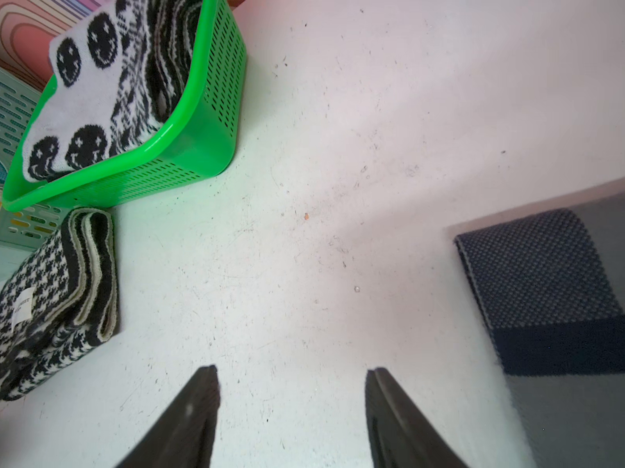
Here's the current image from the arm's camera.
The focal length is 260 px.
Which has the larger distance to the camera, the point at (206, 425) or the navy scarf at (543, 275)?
The navy scarf at (543, 275).
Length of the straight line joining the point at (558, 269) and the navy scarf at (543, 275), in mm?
Approximately 7 mm.
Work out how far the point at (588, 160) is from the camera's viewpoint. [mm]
Approximately 176 mm.
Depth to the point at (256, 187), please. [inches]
Approximately 11.1 in.
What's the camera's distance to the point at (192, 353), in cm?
Approximately 24.7 cm.
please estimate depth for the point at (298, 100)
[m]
Approximately 0.297 m.
